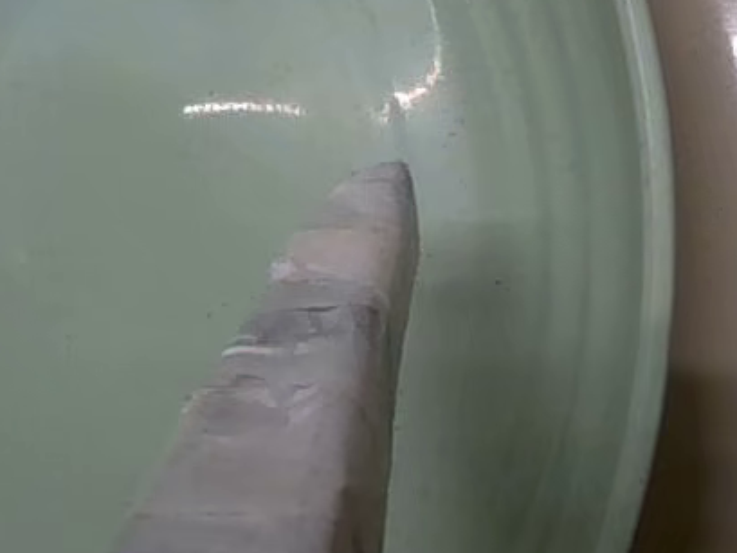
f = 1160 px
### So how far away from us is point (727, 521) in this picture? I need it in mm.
approx. 130 millimetres

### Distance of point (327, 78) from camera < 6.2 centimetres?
no

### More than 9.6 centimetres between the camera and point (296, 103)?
yes

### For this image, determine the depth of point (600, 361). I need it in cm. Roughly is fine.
approx. 13 centimetres

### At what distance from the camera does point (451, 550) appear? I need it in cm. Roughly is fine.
approx. 13 centimetres

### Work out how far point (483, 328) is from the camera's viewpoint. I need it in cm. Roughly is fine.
approx. 13 centimetres

